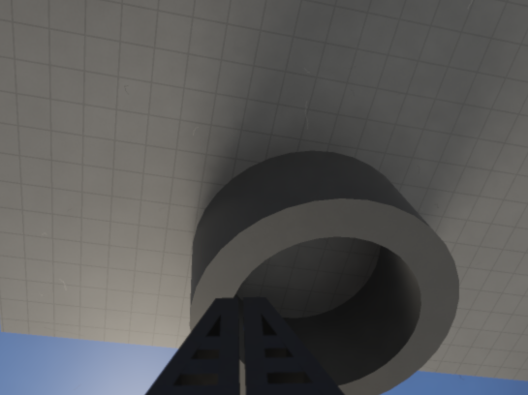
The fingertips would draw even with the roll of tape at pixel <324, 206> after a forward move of 3 in.
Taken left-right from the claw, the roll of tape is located 1 in to the right.
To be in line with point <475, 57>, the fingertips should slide 4 in to the right.
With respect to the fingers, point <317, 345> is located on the right.
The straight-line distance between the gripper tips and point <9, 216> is 6 in.
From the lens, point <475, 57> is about 7 in away.
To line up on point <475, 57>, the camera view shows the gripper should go up.
